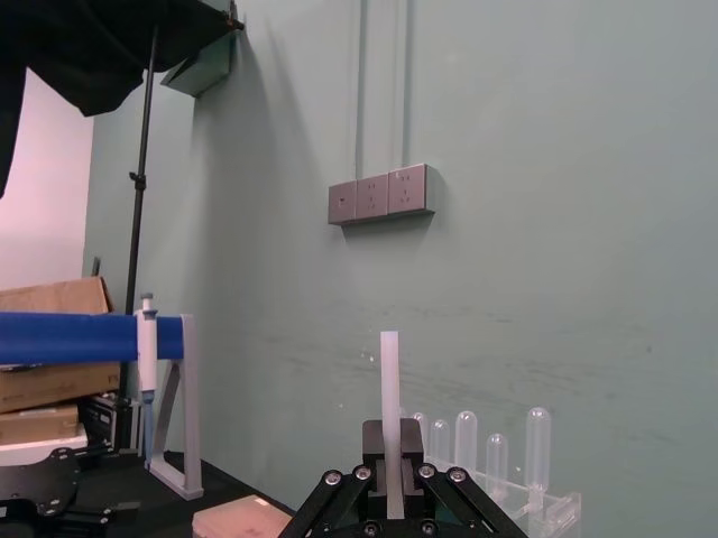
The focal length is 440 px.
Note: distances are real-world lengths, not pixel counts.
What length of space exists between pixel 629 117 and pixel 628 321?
11.33 inches

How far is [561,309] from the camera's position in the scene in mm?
662

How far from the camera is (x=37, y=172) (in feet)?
7.654

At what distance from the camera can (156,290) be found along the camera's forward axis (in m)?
1.695

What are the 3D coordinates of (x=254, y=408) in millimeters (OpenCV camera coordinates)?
(-295, 358, 1189)

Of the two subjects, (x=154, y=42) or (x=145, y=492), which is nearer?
(x=145, y=492)

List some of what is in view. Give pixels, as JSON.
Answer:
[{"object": "rod", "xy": [390, 380]}]

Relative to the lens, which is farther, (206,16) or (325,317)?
(206,16)

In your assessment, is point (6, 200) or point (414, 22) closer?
point (414, 22)

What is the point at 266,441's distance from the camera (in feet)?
3.747

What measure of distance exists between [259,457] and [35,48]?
3.987 ft

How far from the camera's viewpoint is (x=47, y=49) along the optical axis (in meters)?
1.150

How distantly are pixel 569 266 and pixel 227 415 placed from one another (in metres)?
1.030

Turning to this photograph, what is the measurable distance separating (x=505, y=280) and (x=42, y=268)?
99.77 inches

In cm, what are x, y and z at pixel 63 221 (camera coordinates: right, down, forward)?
(-165.6, -30.3, 241.5)

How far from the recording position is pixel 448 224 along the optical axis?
81.3 cm

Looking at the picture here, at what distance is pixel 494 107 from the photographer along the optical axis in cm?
76.6

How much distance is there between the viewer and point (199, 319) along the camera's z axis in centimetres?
144.0
